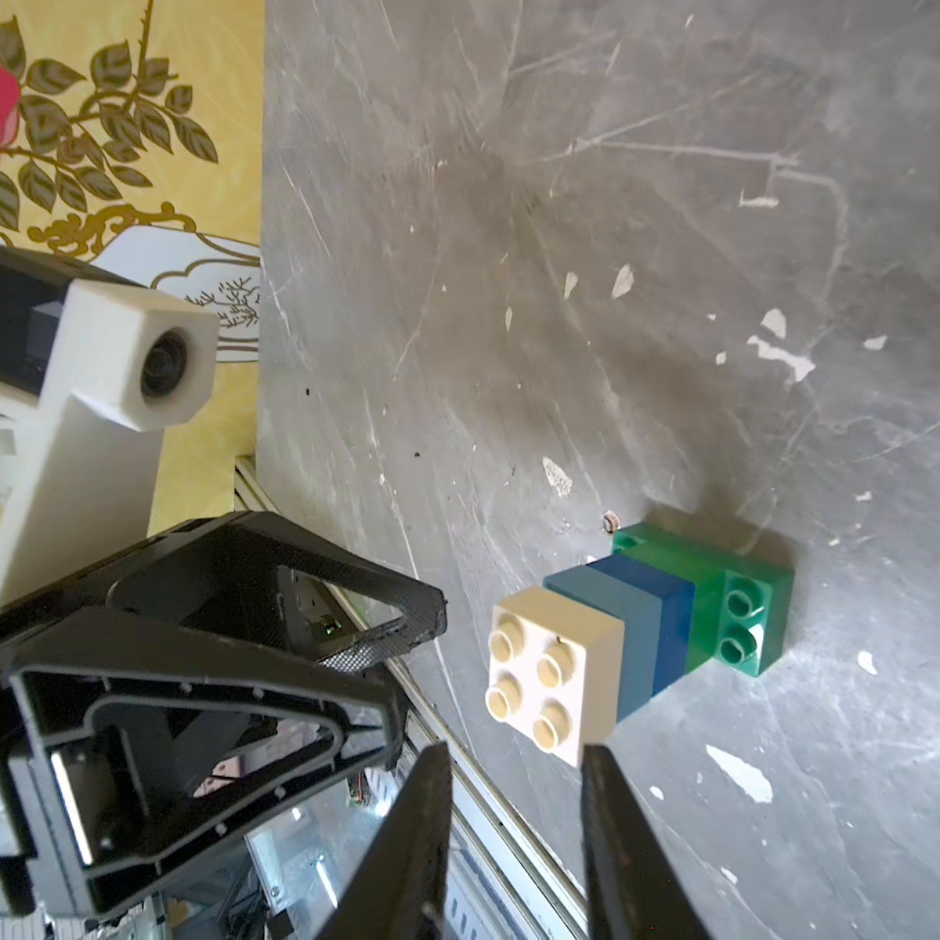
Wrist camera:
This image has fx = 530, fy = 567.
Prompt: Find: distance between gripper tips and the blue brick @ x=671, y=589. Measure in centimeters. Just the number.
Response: 8.8

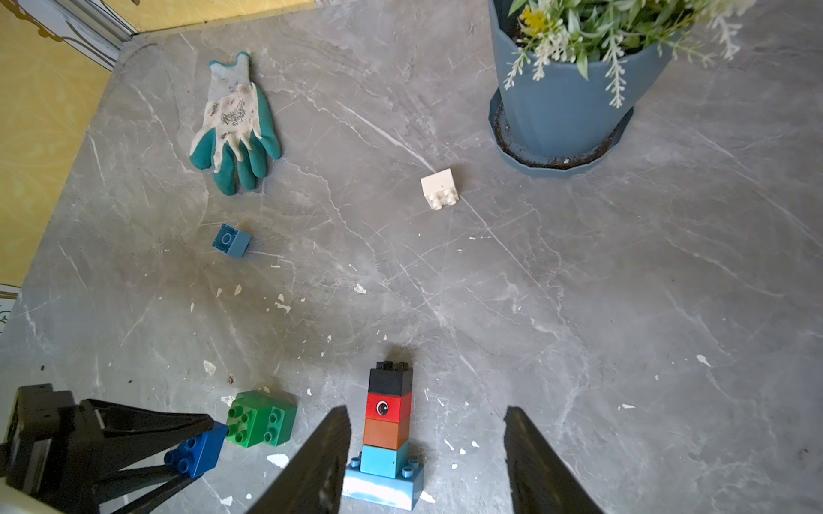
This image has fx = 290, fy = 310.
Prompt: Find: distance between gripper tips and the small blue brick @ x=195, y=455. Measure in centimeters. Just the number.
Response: 21.8

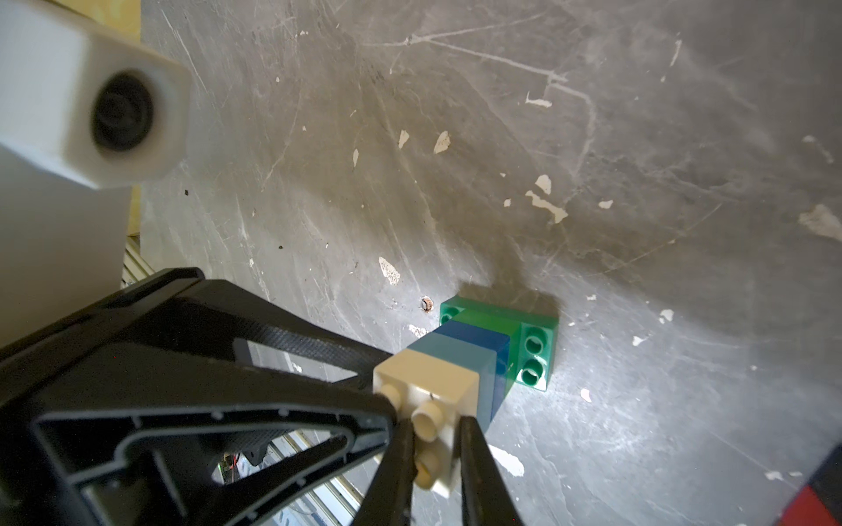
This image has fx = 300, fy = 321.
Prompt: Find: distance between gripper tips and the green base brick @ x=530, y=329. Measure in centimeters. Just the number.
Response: 6.8

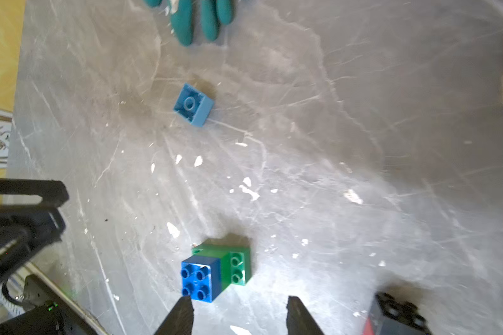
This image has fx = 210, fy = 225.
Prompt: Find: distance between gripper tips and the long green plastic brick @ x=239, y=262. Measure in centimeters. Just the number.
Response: 12.2

